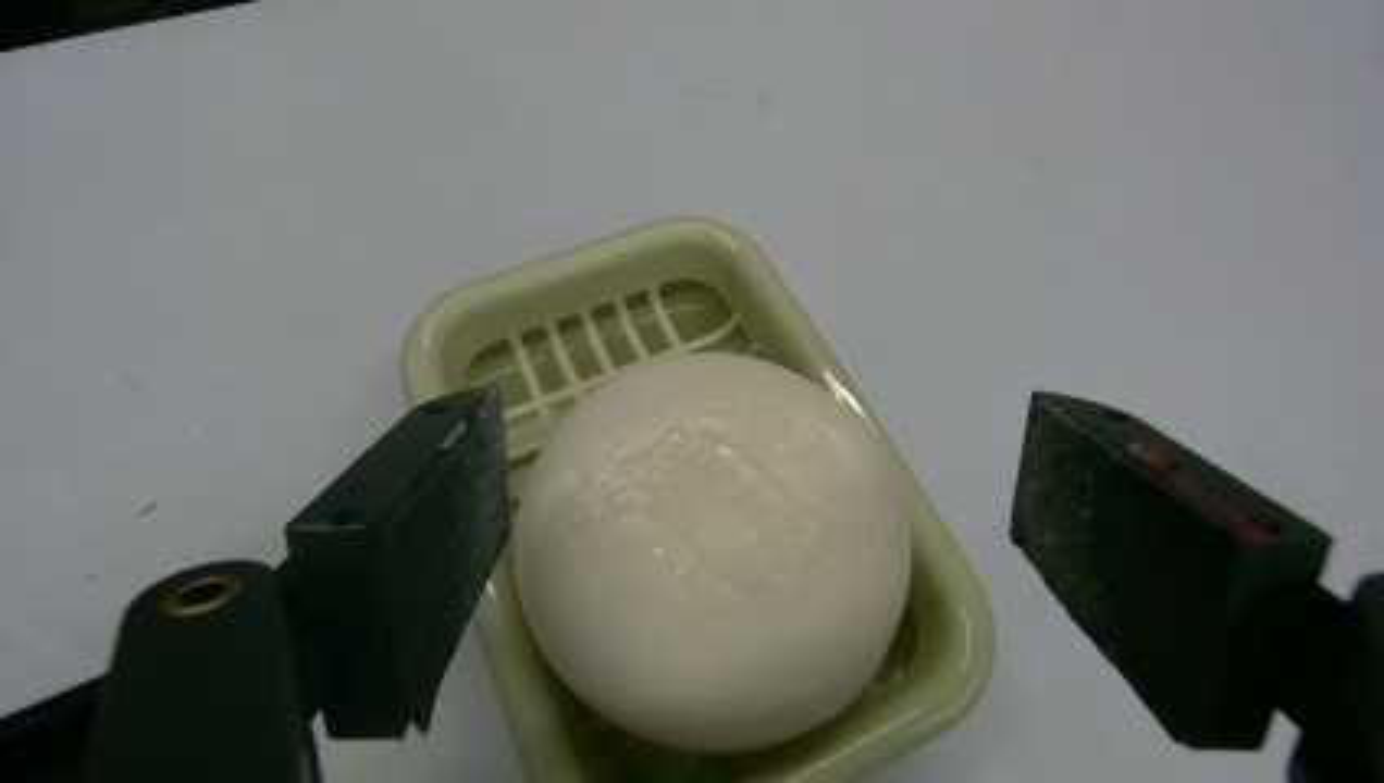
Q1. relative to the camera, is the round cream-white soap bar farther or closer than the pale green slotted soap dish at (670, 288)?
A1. Closer

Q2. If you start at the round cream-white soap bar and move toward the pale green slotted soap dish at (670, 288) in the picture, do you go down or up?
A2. Up

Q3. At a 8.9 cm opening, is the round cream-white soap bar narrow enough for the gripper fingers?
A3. Yes

